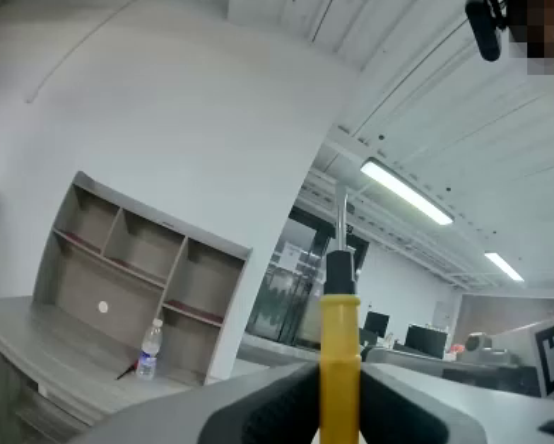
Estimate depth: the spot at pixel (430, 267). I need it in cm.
330.7
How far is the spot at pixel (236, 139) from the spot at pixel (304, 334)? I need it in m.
3.177
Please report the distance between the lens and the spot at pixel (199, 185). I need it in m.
1.000
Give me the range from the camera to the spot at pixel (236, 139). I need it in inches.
42.5
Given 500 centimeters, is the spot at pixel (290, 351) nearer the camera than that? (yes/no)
yes
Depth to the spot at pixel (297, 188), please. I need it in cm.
106.3
